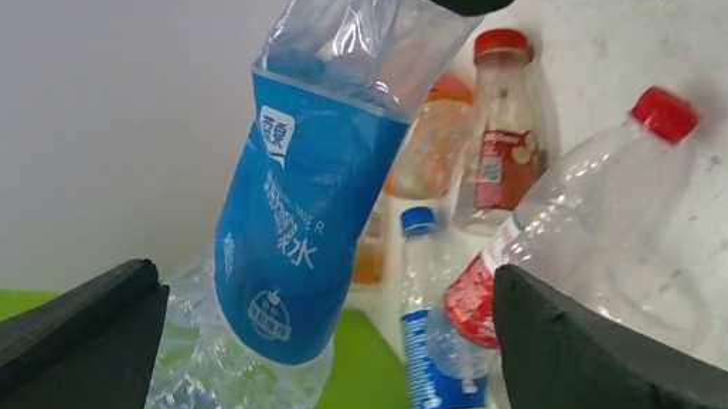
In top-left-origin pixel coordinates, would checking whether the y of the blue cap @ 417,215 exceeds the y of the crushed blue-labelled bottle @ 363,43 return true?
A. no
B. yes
B.
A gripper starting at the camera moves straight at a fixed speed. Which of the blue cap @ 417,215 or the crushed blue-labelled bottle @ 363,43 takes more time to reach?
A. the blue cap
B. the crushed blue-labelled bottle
A.
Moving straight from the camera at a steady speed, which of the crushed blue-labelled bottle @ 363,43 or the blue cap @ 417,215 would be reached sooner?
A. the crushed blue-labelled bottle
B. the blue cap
A.
